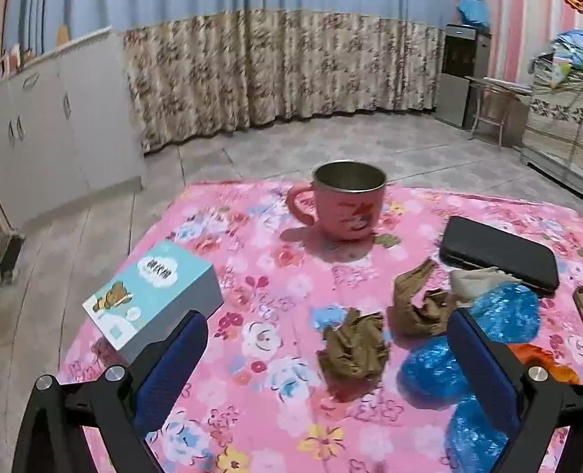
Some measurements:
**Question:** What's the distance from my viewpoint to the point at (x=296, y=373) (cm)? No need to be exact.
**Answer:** 20 centimeters.

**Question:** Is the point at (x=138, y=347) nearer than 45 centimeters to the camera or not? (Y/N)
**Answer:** Y.

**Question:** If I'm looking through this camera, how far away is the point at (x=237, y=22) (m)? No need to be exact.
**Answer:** 1.64 meters.

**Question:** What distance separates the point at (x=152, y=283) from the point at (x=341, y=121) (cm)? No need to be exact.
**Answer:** 241 centimeters.

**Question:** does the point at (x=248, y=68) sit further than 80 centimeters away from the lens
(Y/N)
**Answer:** Y.

